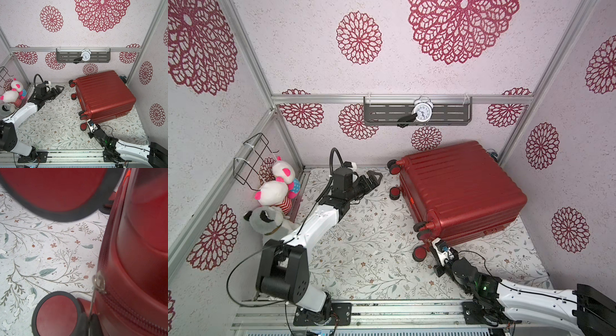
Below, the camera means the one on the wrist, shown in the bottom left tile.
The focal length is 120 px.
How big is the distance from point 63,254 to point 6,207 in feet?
0.780

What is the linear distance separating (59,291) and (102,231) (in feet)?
0.609

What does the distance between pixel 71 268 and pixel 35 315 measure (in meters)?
0.094

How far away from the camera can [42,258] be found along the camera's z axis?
254mm

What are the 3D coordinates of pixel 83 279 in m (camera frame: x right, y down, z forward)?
(-0.001, 0.047, 0.230)

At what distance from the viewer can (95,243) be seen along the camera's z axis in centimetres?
29.4

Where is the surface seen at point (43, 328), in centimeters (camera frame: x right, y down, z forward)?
(-5.5, 9.8, 17.2)

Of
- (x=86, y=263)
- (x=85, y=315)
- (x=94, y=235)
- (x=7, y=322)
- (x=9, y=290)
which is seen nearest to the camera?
(x=85, y=315)

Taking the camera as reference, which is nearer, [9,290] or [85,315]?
[85,315]

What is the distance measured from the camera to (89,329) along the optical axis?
0.083 meters

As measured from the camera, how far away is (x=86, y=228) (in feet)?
1.086

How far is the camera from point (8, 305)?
19.2 cm

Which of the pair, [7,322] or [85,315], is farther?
[7,322]

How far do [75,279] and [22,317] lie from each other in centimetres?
9.7

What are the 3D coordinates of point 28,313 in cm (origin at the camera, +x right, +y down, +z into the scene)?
(-8.1, 8.4, 18.6)

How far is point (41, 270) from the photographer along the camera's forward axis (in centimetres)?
23.6

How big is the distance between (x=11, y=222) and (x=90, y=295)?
0.262m

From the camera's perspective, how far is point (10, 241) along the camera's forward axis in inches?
10.95

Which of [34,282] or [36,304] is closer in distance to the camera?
[36,304]

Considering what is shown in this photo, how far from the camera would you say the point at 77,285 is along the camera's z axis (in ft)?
0.726

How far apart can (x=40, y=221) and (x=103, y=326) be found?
29.8 cm

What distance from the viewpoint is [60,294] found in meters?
0.199

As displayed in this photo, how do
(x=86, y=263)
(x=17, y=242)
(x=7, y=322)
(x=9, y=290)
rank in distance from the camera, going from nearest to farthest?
(x=7, y=322) < (x=9, y=290) < (x=86, y=263) < (x=17, y=242)
